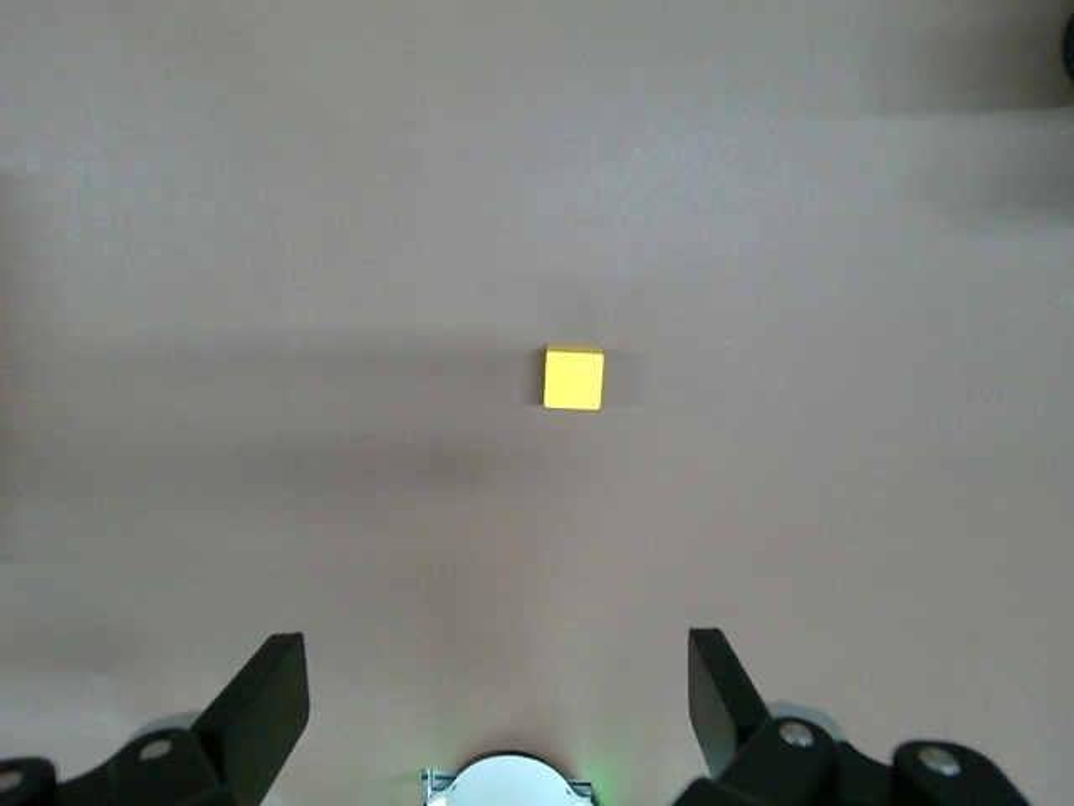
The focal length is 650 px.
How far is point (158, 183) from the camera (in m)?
0.576
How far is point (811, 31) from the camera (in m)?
0.532
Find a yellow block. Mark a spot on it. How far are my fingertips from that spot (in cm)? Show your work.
Where the fingertips would meet: pixel (498, 642), depth ≈ 16.4 cm
Yellow block: pixel (573, 368), depth ≈ 56.0 cm
Ahead = object depth - fingertip depth = 56.0 - 16.4 = 39.6 cm
Right of the fingertips ≈ 3.8 cm
Down from the fingertips ≈ -9.2 cm
Straight-line distance = √(ahead² + right² + down²) = √(39.6² + 3.8² + (-9.2)²) = 40.8 cm
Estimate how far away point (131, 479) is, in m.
0.646
